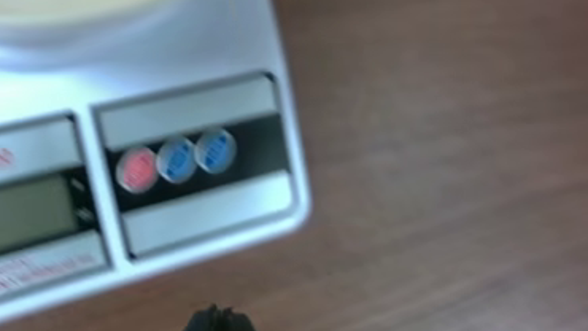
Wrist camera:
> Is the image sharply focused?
No, the image is noticeably blurred throughout.
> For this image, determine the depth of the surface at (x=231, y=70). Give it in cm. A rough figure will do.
roughly 19 cm
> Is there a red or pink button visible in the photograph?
Yes, a round reddish-pink button is visible.
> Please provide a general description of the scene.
A white electronic device resembling a kitchen scale rests on a brown, wood-like surface. Its front panel has a greyish screen and a dark strip with round buttons, while a pale rounded item is partly visible at the upper left. A small dark object protrudes at the bottom edge of the view.
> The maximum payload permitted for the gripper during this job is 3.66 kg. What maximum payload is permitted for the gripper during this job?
The maximum permitted payload is 3.66 kg.
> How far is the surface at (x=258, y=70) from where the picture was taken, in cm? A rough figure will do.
roughly 19 cm
